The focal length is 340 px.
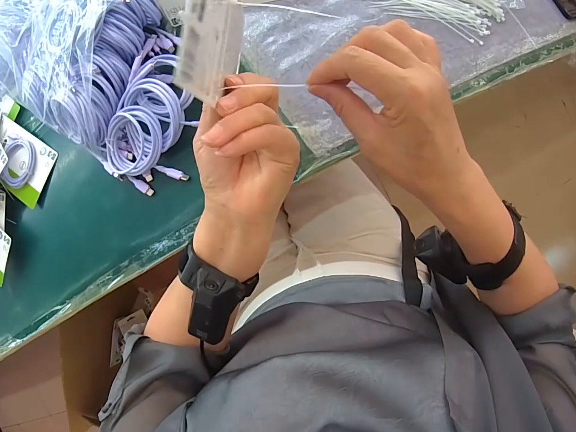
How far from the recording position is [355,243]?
1.542ft

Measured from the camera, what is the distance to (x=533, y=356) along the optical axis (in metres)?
0.215

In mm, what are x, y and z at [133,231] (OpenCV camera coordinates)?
(-196, 17, 404)

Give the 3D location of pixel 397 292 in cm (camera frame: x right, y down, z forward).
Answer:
(13.4, 8.9, 39.3)

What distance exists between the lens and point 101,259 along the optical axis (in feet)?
1.376

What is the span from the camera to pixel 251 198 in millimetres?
251

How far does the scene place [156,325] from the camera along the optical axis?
0.324m

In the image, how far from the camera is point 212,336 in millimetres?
268

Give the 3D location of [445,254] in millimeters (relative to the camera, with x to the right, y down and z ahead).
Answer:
(142, 31, 283)

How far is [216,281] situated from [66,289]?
1.131 ft

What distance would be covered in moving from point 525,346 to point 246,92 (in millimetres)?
306

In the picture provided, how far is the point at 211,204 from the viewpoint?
26.6cm

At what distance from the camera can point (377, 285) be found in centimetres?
39.5

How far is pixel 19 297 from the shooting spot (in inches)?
17.84
